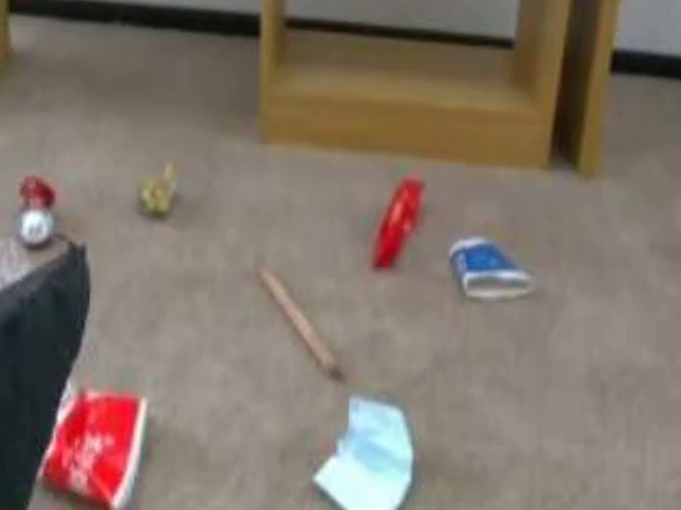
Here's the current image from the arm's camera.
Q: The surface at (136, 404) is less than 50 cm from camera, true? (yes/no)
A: No
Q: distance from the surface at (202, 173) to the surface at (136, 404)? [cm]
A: 62.1 cm
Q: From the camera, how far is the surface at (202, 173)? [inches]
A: 57.1 in
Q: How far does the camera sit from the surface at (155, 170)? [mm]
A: 1449 mm
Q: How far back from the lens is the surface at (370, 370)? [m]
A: 1.014 m
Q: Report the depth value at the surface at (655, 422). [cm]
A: 97.3 cm
